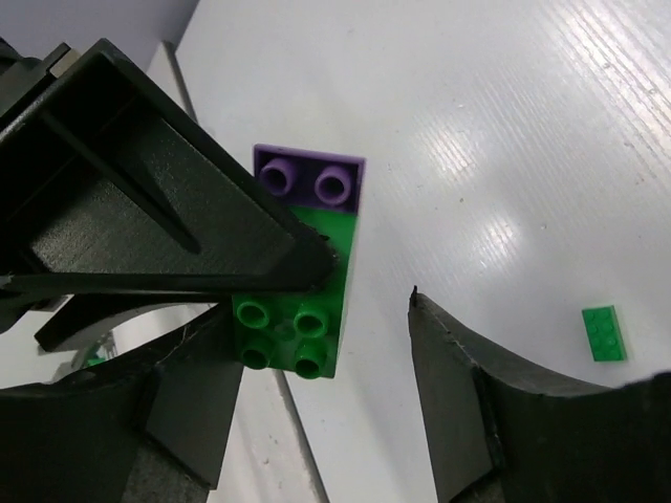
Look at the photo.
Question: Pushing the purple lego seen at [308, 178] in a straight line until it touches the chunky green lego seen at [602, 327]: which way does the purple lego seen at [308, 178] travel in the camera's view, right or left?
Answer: right

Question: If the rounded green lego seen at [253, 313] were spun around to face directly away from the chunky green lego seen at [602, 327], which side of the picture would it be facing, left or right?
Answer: left

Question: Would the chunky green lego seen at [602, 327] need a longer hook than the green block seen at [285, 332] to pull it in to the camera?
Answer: yes

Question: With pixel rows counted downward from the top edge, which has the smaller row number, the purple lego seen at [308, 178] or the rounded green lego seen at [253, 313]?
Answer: the purple lego

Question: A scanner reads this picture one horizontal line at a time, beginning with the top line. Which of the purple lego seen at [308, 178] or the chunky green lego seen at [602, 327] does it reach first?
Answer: the purple lego

